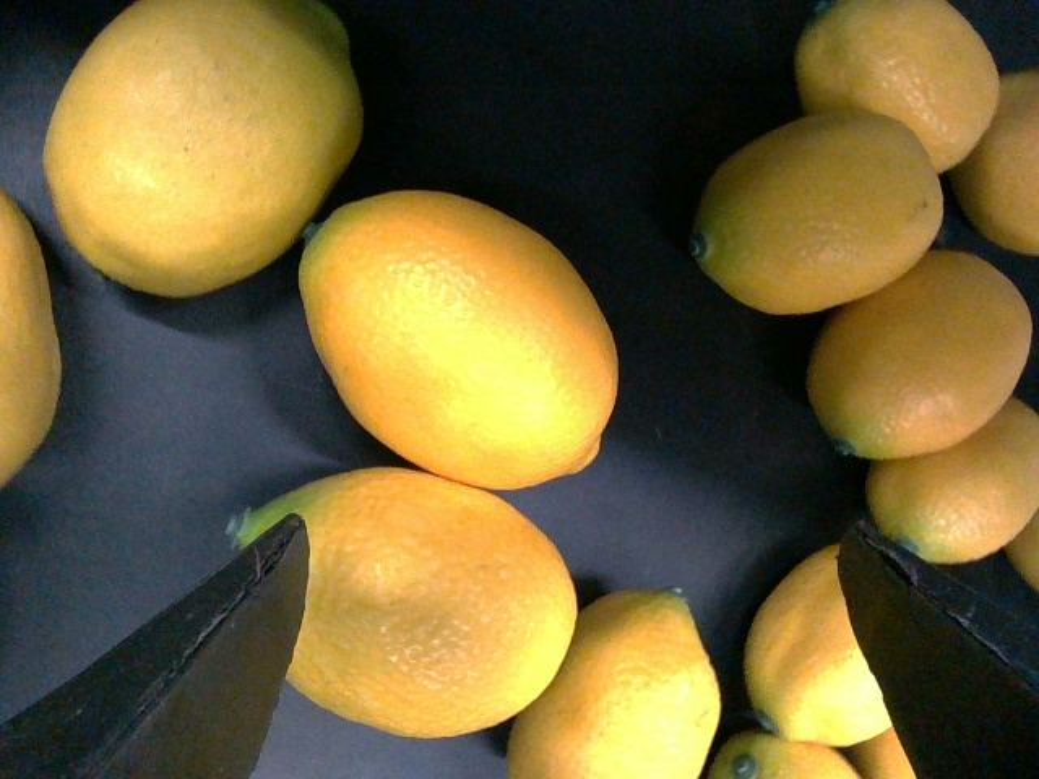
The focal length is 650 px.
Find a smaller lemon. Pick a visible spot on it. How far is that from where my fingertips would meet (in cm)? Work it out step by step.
Where the fingertips would meet: pixel (570, 542), depth ≈ 10.0 cm
Smaller lemon: pixel (820, 213), depth ≈ 18.9 cm
Forward = object depth - fingertip depth = 18.9 - 10.0 = 8.9 cm
Right of the fingertips ≈ 8.0 cm
Down from the fingertips ≈ -7.7 cm
Distance = √(forward² + right² + down²) = √(8.9² + 8.0² + (-7.7)²) = 14.2 cm
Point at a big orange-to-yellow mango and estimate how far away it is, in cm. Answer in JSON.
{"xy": [456, 341], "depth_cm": 13.7}
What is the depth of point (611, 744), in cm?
16.5
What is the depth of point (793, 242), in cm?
19.1
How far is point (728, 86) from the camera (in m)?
0.23
